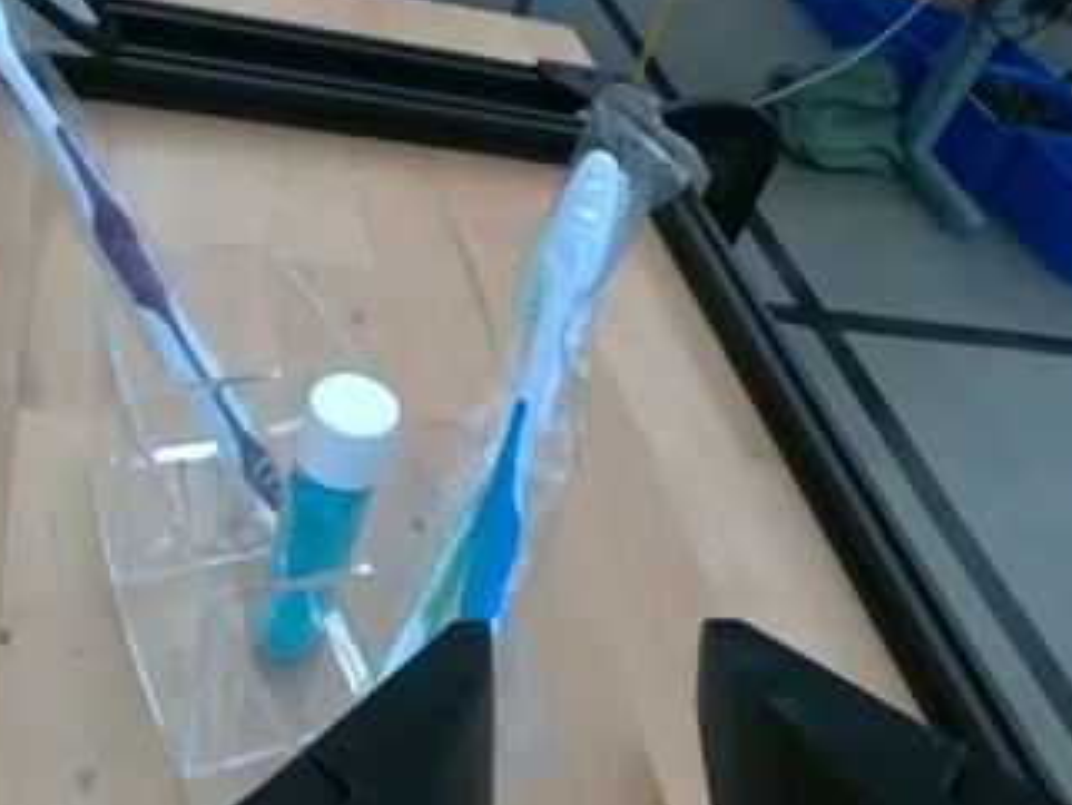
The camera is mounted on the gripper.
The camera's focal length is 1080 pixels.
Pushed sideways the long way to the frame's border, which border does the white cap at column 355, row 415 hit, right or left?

right

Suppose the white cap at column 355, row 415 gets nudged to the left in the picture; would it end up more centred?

no

